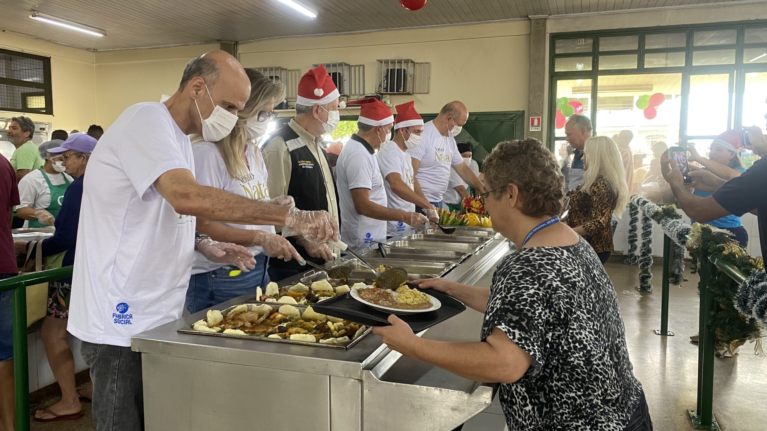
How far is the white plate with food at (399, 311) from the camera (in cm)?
159.5
